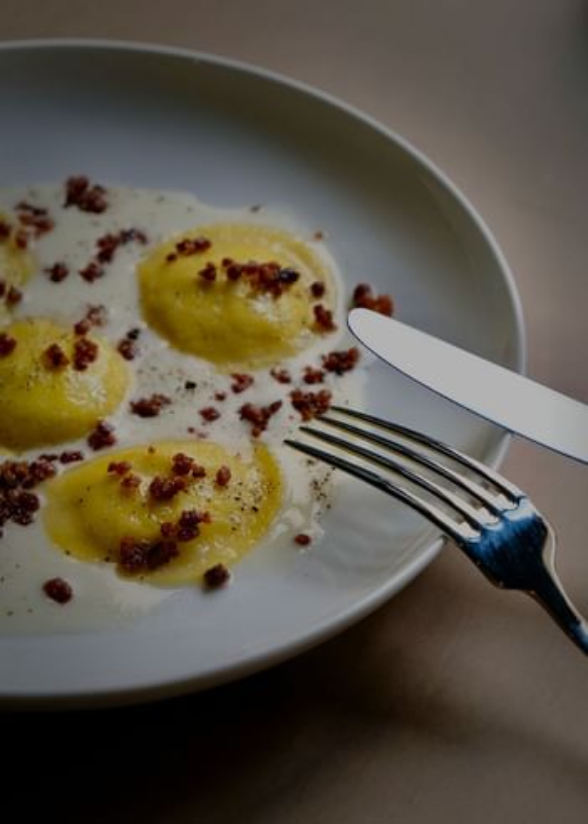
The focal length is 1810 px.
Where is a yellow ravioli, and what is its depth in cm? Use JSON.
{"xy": [143, 515], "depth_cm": 48.0}
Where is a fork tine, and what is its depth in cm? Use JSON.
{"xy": [439, 449], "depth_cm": 46.8}
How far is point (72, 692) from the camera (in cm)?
42.1
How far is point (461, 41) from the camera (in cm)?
65.5
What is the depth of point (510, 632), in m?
0.474
